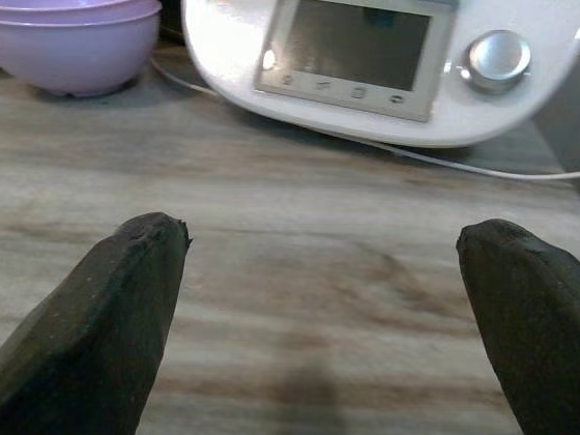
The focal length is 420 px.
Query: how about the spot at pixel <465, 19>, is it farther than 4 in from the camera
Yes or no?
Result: Yes.
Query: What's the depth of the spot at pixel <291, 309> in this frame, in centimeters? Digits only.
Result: 17.7
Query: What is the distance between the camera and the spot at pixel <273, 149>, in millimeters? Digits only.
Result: 282
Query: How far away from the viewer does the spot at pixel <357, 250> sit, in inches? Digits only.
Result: 8.2
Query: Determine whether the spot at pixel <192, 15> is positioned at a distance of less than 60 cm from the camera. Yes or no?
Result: Yes.
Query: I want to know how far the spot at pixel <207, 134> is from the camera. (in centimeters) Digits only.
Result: 29.7
